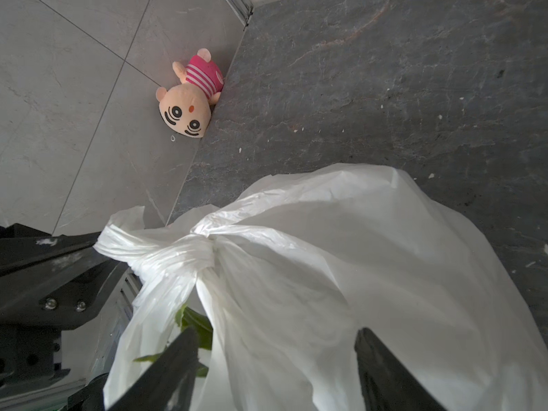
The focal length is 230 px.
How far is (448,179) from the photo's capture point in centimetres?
24.7

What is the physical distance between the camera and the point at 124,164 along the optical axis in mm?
535

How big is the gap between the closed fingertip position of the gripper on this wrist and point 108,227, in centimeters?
13.2

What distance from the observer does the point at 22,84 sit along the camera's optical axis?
39.8 centimetres

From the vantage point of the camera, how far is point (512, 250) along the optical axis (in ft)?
0.679

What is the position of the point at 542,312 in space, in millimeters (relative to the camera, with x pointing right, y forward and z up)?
(227, 188, -84)

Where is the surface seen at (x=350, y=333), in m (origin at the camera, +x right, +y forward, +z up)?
(0.043, 0.129, -0.067)

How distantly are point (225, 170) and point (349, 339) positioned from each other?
412 millimetres

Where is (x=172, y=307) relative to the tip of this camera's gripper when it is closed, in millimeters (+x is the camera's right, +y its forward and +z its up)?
(-61, 38, -3)

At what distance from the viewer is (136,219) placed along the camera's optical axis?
169mm

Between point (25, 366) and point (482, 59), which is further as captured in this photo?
point (482, 59)

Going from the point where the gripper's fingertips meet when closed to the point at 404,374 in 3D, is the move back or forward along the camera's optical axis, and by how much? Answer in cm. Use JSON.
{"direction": "back", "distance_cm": 2.9}

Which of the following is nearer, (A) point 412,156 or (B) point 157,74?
(A) point 412,156

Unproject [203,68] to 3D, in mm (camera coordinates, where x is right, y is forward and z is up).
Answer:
(-161, 533, 293)

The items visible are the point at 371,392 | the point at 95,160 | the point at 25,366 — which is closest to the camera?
the point at 371,392

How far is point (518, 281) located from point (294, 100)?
368 mm

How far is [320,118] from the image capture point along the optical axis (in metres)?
0.370

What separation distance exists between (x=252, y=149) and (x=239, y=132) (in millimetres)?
62

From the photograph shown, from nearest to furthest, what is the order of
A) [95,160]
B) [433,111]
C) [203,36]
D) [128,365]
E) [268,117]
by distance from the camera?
[128,365] → [433,111] → [268,117] → [95,160] → [203,36]

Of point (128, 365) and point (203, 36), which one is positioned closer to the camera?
point (128, 365)

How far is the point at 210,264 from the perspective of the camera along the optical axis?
0.461 feet

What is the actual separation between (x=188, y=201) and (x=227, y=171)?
5.13 inches

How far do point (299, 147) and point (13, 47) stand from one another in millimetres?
483

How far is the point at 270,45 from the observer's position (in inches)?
19.32

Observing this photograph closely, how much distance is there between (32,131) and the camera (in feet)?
1.387

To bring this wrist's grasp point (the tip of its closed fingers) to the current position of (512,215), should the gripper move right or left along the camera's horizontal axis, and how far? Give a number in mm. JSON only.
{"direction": "right", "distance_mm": 223}

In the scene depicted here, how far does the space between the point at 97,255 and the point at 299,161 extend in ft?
0.944
